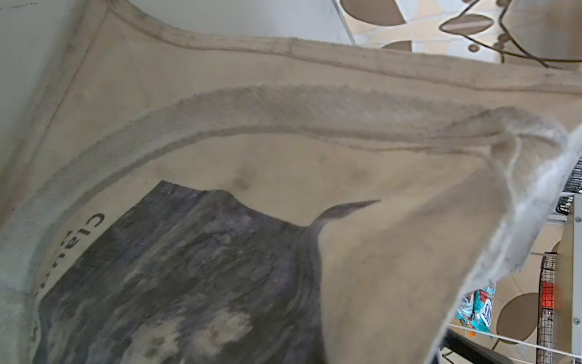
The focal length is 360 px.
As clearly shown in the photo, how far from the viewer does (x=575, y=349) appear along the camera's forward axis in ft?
1.25

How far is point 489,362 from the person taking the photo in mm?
209

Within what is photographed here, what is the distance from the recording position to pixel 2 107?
0.23 metres

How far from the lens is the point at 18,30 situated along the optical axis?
23.3 cm

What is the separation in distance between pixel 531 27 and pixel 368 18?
0.24 metres

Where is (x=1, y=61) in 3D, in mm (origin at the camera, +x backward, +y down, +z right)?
(-229, -61, -154)

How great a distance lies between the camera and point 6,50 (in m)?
0.23

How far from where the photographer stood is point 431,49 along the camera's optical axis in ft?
1.82

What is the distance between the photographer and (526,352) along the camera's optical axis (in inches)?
29.90

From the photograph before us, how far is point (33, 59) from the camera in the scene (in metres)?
0.24

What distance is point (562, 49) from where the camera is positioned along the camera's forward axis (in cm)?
46.0

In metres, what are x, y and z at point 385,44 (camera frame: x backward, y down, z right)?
(-0.584, -0.215, 0.161)

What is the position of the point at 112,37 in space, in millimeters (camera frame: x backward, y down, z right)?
(-271, -91, -117)
